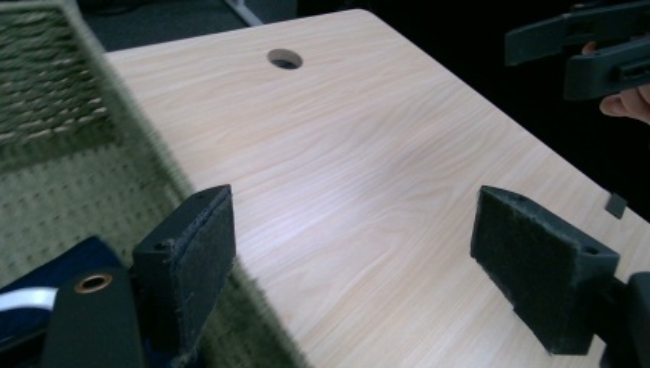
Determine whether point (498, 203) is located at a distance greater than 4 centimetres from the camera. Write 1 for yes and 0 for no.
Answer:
1
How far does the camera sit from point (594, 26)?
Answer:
22.3 centimetres
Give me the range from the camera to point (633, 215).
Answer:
43.9 centimetres
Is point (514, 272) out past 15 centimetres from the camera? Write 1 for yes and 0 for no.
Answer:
0
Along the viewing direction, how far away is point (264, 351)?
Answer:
16.6 centimetres
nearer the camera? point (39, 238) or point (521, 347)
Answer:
point (39, 238)
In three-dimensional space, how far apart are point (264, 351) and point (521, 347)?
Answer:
24.4 centimetres
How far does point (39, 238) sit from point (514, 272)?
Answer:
30.5 centimetres
